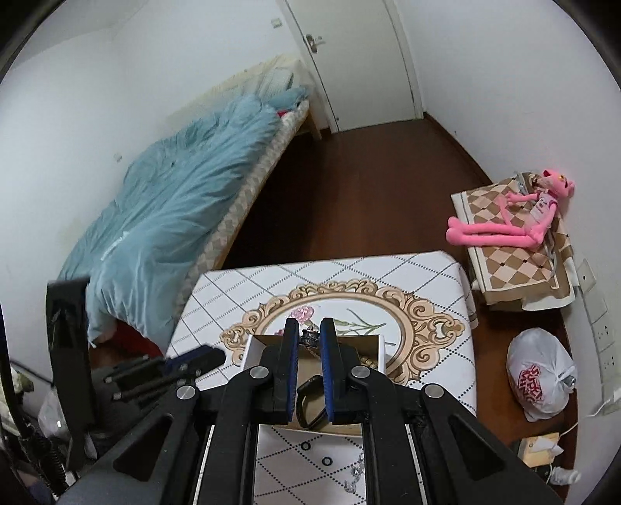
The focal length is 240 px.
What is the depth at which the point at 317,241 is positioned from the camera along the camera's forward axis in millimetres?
1221

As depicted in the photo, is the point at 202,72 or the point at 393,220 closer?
the point at 393,220

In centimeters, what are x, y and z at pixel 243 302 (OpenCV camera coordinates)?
(-13.2, 7.8, 47.5)

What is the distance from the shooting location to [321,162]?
1788mm

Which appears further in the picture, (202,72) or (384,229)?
(202,72)

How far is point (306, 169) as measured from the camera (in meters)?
1.769

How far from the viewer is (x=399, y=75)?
5.126 ft

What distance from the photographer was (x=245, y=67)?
1602 mm

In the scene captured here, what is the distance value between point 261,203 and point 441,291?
1480 mm

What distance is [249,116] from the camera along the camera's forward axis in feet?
4.057

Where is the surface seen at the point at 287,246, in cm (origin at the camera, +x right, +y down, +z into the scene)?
(-11.2, -9.2, 126.8)

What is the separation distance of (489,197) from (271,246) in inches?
42.99

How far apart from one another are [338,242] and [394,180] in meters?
0.591

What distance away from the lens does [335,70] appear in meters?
1.595

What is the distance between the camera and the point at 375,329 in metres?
0.347

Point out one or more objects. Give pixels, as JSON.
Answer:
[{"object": "watch", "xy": [309, 337]}]

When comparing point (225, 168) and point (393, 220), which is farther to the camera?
point (393, 220)

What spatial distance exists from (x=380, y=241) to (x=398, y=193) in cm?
38.8
